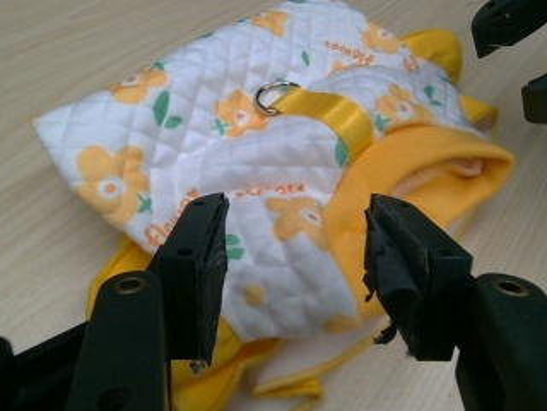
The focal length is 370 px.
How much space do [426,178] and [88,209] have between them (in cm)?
15.2

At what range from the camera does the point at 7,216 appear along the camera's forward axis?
0.156 metres

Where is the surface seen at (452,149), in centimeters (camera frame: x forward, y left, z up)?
(16.3, -7.8, 2.4)

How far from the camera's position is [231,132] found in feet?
0.532

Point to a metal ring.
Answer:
[274,93]

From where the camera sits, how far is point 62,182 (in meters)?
0.169

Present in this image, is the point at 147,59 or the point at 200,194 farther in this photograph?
the point at 147,59

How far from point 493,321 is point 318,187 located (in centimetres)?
9.4

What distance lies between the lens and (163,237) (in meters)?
0.128

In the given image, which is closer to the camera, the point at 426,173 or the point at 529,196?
the point at 426,173

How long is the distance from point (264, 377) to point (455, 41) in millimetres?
225

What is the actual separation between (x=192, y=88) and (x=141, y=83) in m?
0.020

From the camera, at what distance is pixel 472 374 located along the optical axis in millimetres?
69

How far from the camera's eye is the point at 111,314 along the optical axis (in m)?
0.062

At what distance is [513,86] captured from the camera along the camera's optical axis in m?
0.266

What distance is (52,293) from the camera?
14.1cm

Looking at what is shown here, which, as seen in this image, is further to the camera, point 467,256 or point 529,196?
point 529,196

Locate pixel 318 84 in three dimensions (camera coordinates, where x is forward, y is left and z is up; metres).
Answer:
(0.183, -0.022, 0.059)
